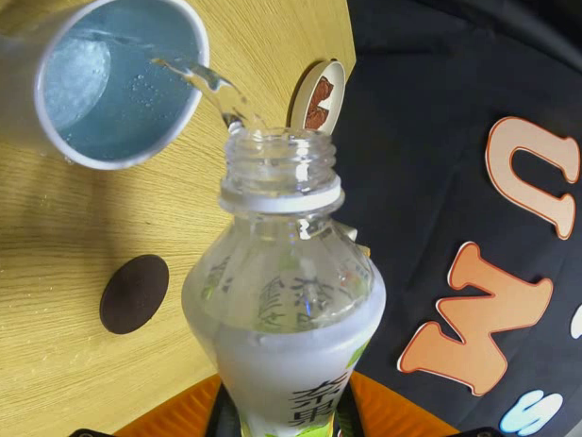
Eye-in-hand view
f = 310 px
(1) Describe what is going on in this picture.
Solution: Clear liquid is being poured from a plastic bottle held by an orange and black gripper into a cup above a wooden table, with a black backdrop bearing letters beyond it.
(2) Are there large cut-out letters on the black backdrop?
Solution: Yes, there are large cut-out letters on the black backdrop.
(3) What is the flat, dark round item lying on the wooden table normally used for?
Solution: It looks like a coaster, which is normally used to protect a table from drinks set on it.
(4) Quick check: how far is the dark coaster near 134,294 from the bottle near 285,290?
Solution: About 321 millimetres.
